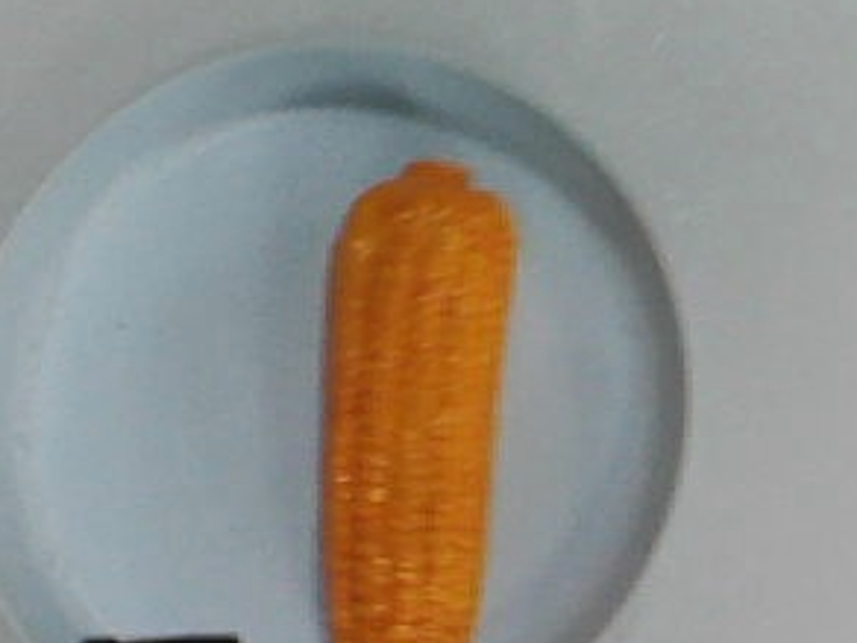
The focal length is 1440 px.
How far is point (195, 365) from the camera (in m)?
0.38
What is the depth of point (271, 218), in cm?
38.8
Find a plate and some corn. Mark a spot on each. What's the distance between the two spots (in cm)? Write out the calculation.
Plate: pixel (142, 344), depth ≈ 38.5 cm
Corn: pixel (424, 245), depth ≈ 33.4 cm
Offset across the image ≈ 8.2 cm
Depth offset = 38.5 − 33.4 = 5.1 cm
Total distance = √(offset across the image² + depth offset²) = √(8.2² + 5.1²) = 9.7 cm
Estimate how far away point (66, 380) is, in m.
0.38
